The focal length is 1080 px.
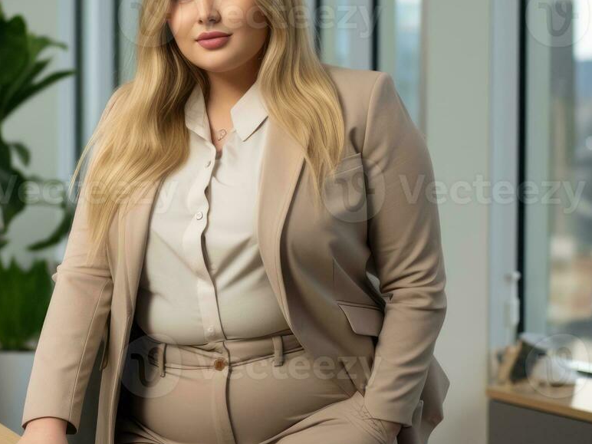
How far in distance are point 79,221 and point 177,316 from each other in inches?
11.2

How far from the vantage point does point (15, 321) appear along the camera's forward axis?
4.83 metres

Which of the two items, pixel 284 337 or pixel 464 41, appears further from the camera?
pixel 464 41

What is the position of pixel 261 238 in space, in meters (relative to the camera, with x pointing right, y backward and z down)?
(-0.06, -1.83, 0.03)

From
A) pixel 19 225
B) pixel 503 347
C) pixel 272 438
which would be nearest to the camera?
pixel 272 438

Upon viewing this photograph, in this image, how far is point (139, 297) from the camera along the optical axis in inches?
75.8

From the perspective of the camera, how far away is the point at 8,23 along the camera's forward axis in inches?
168

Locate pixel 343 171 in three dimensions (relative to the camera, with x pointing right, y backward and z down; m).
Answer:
(0.08, -1.89, -0.09)

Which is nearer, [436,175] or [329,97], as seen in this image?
[329,97]

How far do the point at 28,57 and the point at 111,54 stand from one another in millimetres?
1639

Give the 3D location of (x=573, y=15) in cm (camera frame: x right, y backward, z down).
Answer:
(80, -320, -60)

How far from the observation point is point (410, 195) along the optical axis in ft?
6.36

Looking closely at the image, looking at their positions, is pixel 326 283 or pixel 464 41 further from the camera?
pixel 464 41

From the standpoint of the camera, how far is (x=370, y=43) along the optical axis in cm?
384

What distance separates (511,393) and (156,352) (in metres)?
1.31

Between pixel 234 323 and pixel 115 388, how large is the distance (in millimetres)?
248

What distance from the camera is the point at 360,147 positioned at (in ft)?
6.35

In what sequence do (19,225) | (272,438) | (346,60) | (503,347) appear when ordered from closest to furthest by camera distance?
(272,438), (503,347), (346,60), (19,225)

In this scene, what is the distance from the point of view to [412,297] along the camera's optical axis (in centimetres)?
195

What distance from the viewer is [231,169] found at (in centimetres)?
193

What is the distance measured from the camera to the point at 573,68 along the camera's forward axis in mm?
3230

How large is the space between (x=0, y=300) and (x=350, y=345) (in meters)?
3.24

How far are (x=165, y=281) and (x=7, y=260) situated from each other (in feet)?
14.2
